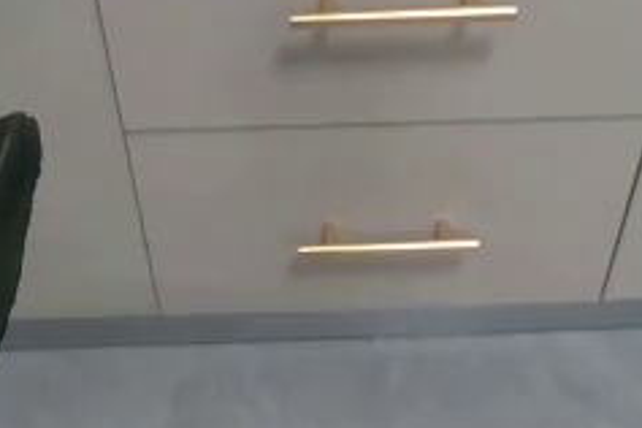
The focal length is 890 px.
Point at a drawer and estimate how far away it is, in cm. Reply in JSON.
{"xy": [526, 182], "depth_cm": 75.5}
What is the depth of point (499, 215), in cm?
78.1
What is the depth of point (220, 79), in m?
0.670
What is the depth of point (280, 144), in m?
0.714
